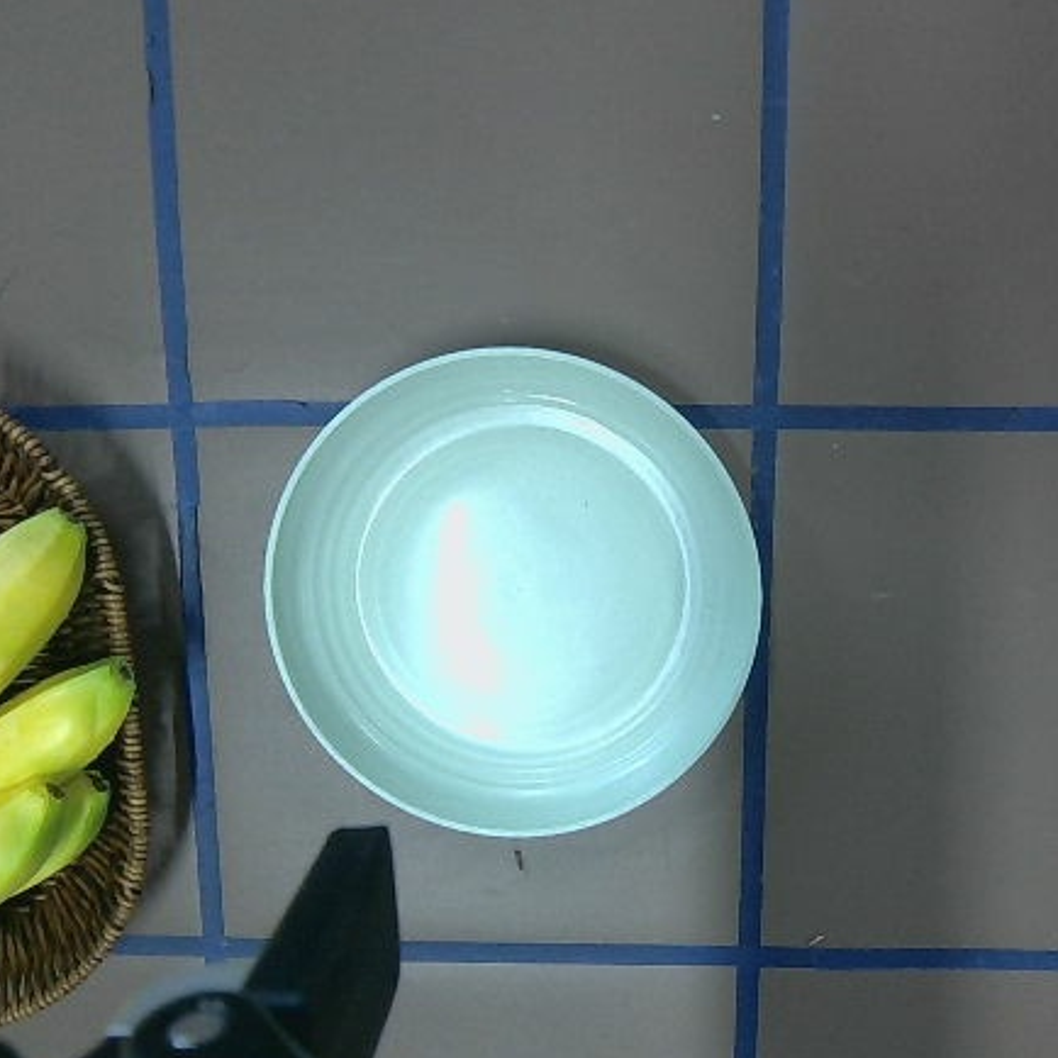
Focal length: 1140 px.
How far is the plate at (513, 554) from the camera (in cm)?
45.1
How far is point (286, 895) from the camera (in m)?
0.500
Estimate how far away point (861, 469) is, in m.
0.463
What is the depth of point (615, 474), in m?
0.459
